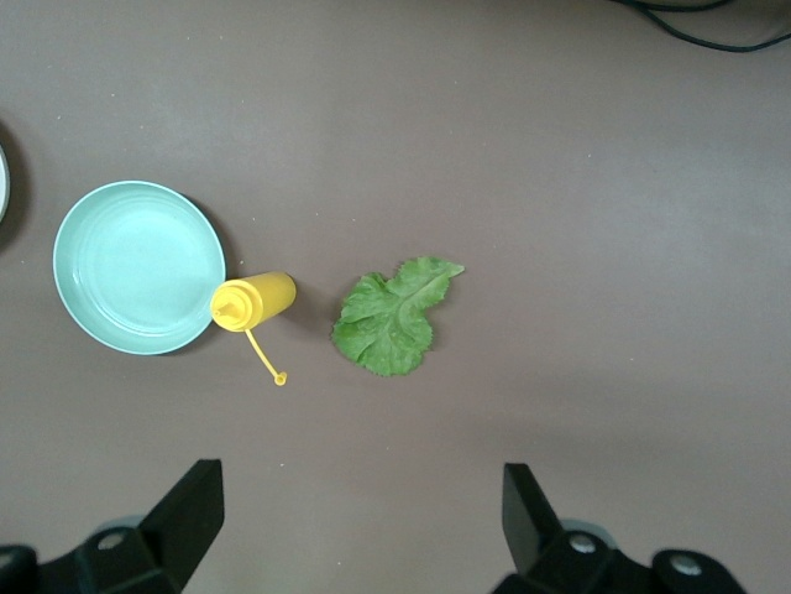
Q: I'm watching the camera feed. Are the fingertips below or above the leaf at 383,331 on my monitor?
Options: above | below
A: below
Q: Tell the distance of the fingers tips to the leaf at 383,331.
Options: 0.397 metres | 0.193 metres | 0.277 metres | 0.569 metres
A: 0.397 metres
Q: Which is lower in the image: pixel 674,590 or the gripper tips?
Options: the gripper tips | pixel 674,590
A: pixel 674,590
